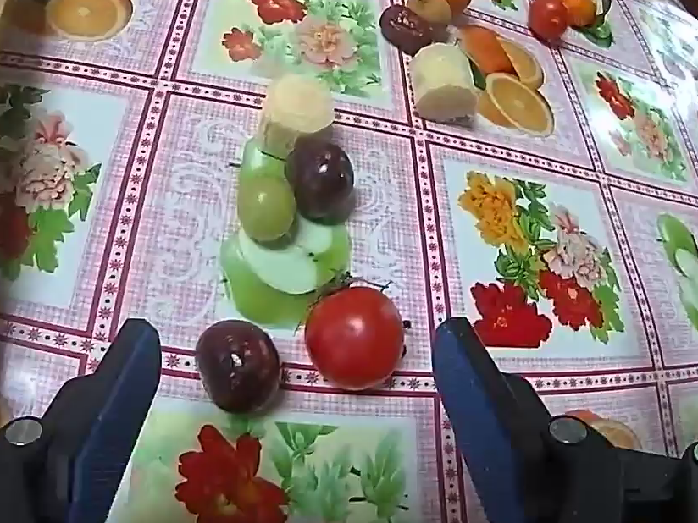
toward the red tomato near 352,337, the camera-relative depth direction for the smaller tomato near 547,15: closer
Relative to the red tomato near 352,337, the green fruit near 268,206 is, in the camera's directions, 0.03 meters to the left, 0.04 meters up and 0.03 meters forward.
Horizontal move in the image needed to bring the smaller tomato near 547,15 to the red tomato near 352,337: left.
versus the smaller tomato near 547,15, the dark plum in camera depth: closer
The way the smaller tomato near 547,15 must go, vertically in the frame, to land at the dark plum is down.
The direction the dark plum must move sideways to be horizontally centred in the image is right.
